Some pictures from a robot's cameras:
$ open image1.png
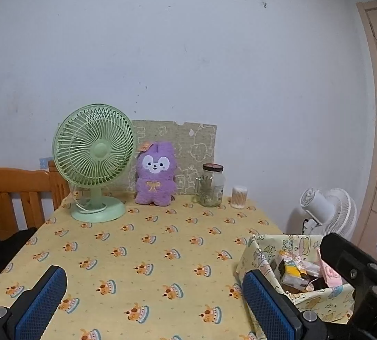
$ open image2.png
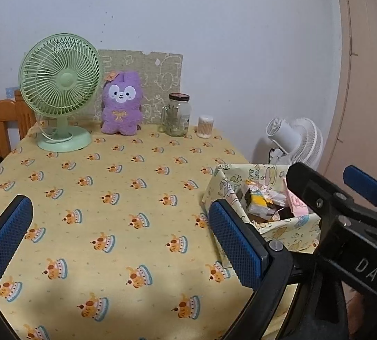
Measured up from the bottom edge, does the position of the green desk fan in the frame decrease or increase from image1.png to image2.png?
increase
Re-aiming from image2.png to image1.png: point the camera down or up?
up
